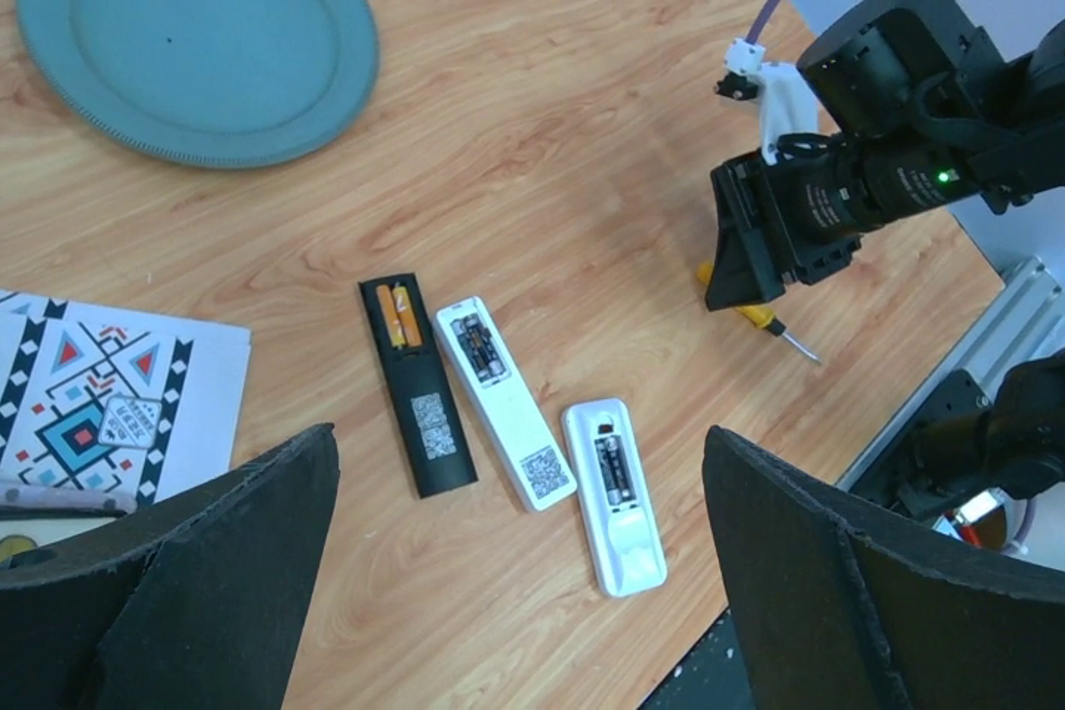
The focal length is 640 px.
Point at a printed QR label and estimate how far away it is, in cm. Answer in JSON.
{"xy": [428, 406], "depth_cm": 41.4}
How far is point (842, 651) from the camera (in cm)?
8.5
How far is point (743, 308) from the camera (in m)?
0.530
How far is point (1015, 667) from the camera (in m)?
0.056
